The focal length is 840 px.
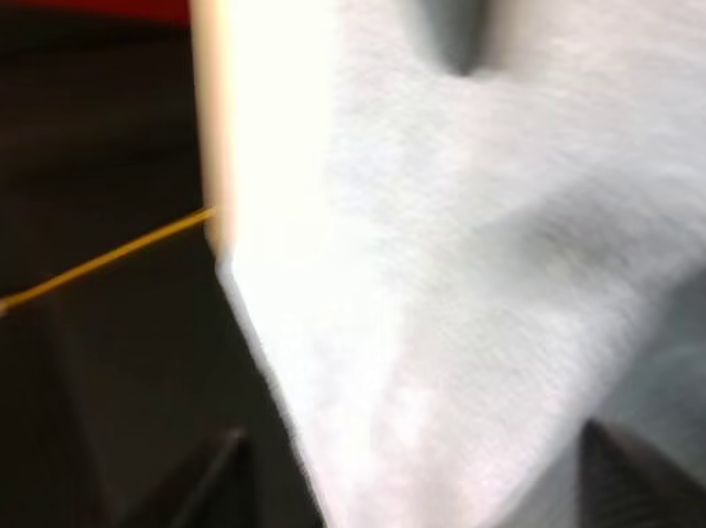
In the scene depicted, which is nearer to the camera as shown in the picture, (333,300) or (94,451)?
(333,300)

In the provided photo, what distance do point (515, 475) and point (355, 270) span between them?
16.4 cm

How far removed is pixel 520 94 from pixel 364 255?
7.81 inches

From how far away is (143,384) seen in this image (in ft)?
3.641

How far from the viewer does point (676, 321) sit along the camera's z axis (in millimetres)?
222

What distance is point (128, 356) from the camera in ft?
3.694

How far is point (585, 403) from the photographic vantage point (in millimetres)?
276

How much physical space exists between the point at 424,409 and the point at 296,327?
0.229m

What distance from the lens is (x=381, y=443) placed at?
0.510 meters

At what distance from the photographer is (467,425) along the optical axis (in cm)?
37.9

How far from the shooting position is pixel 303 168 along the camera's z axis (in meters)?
0.508

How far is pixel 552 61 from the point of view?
24.2cm

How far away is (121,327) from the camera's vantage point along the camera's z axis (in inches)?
45.17

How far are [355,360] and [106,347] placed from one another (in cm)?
69.6

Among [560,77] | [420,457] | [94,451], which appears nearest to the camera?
[560,77]

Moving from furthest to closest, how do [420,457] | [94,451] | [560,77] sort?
[94,451] > [420,457] > [560,77]

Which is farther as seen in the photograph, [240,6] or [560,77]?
[240,6]

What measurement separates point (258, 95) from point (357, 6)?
0.672ft

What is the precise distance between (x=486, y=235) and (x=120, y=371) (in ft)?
2.921

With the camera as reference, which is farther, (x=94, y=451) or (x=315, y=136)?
(x=94, y=451)

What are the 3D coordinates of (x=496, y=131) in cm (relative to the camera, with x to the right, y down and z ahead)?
(4.8, -4.5, 28.4)

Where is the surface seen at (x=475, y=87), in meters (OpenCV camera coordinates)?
(0.042, -0.060, 0.289)

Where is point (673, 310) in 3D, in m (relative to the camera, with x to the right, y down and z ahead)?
(0.085, 0.012, 0.221)
